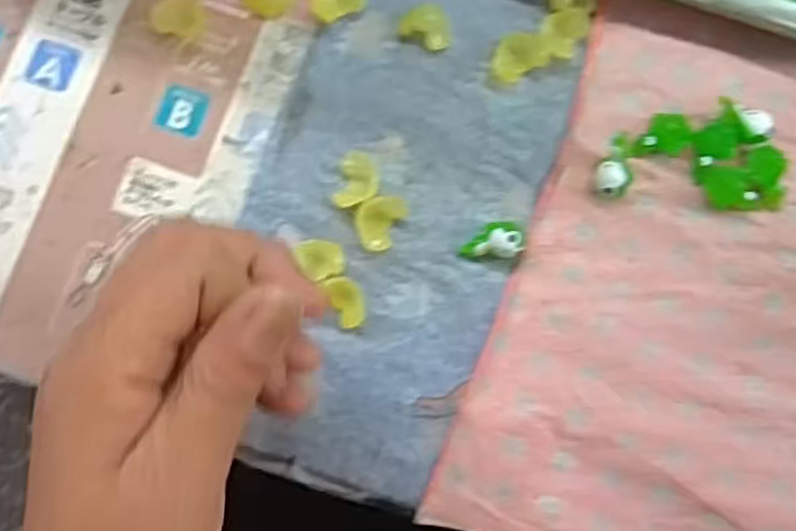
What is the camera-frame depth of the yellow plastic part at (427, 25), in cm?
33.6
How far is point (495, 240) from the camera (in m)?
0.314
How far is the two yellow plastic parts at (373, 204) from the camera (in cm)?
32.4
